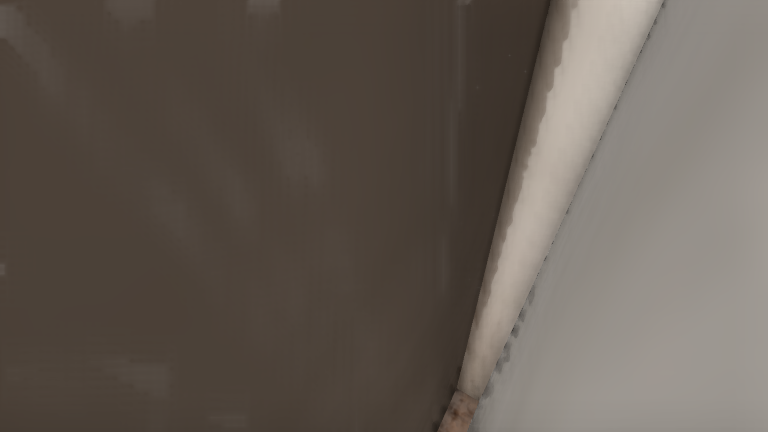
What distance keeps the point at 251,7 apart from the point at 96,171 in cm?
5.1

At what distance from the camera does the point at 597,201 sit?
7.79 inches

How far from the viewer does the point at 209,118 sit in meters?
0.085

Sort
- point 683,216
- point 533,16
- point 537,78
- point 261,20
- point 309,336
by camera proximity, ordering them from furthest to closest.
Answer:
1. point 537,78
2. point 533,16
3. point 309,336
4. point 261,20
5. point 683,216

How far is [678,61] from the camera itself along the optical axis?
12.7 cm

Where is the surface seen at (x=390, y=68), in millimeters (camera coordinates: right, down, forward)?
(3, -63, 146)

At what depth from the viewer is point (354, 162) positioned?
148 millimetres

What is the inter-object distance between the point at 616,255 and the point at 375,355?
216 millimetres

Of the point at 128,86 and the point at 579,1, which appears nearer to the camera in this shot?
the point at 128,86

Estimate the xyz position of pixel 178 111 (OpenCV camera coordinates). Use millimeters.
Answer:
(-47, -24, 78)

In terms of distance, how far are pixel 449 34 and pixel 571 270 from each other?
145 mm

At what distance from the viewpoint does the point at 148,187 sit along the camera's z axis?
0.255 feet

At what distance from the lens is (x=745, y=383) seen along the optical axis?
1.24 inches

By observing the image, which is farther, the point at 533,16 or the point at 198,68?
the point at 533,16

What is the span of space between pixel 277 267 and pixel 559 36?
0.417m

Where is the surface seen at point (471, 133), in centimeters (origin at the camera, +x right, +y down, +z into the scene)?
(7.4, -6.9, 28.8)

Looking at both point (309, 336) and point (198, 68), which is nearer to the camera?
point (198, 68)

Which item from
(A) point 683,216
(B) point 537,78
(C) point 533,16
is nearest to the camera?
(A) point 683,216

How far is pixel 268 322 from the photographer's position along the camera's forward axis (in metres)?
0.136

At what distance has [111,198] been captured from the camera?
2.84 inches

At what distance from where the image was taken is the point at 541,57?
1.352ft

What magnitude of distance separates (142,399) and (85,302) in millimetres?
40

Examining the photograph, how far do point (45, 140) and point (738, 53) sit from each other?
0.132 m
